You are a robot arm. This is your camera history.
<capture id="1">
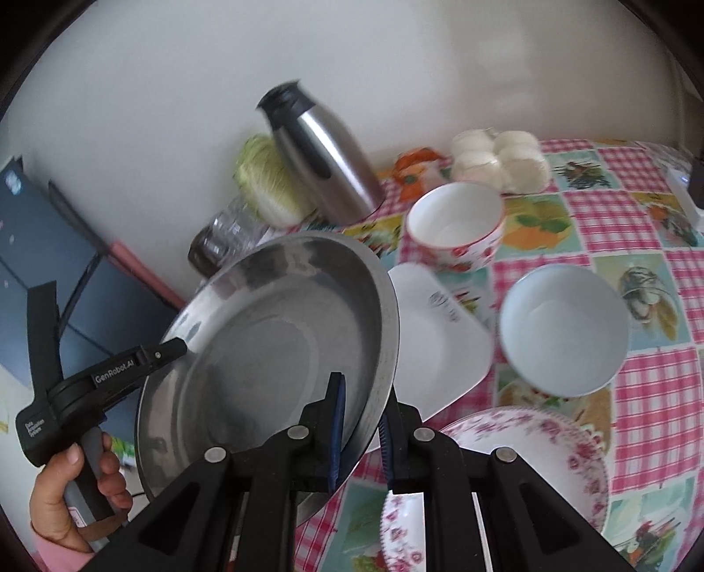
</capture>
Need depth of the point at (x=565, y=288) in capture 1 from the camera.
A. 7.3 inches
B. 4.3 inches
A. 7.3 inches
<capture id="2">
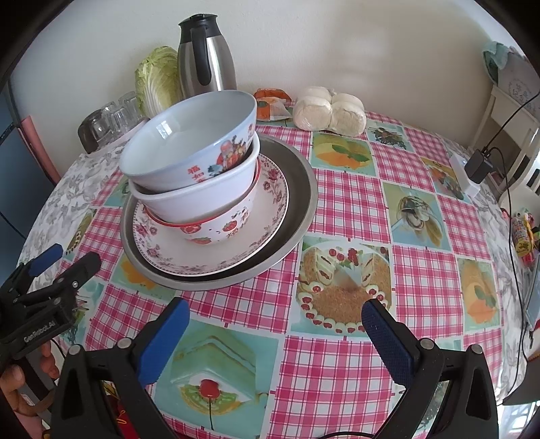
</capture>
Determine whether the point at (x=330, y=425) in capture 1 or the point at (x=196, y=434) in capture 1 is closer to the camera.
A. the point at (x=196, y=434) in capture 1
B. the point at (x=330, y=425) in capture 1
B. the point at (x=330, y=425) in capture 1
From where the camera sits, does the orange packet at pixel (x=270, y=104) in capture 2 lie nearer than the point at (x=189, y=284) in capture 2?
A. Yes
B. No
B. No
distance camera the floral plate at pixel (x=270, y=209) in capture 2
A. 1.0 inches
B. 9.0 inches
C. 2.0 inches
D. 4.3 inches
B. 9.0 inches
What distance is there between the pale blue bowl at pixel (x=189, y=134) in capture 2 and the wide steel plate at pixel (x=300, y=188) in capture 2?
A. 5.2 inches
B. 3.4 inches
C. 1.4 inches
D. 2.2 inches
A. 5.2 inches
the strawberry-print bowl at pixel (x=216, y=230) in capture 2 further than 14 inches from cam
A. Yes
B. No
B. No
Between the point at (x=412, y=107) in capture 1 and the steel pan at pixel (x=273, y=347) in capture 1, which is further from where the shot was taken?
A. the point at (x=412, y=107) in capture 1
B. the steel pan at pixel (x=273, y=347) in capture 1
A. the point at (x=412, y=107) in capture 1
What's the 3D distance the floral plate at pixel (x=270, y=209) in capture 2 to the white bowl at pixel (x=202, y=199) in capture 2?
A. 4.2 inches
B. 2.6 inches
A. 4.2 inches
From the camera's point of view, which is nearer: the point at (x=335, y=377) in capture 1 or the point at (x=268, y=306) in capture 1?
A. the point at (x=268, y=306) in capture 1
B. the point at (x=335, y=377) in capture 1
B. the point at (x=335, y=377) in capture 1
